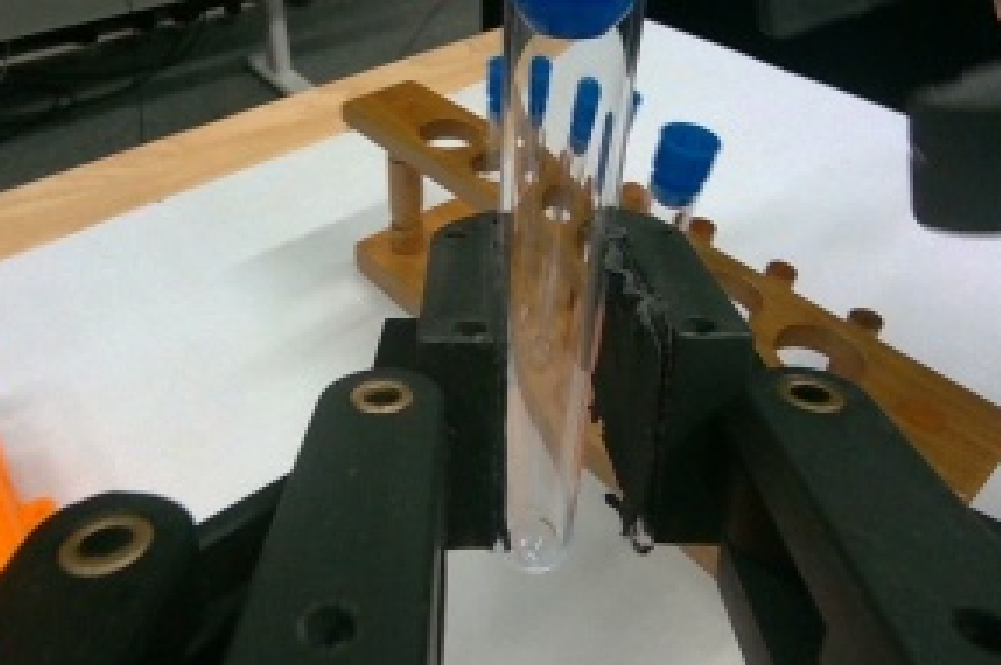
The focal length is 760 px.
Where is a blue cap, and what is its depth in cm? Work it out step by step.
Location: (687, 148)
Endpoints: (670, 203), (695, 126)
Size in the image = √((695 - 670)² + (203 - 126)²) = 81 px
True size ≈ 2.2 cm
Depth = focal length · true size / size in the image = 760 · 2.2 / 81 = 20.6 cm
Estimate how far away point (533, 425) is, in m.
0.090
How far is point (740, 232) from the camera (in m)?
0.380
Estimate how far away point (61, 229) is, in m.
0.407
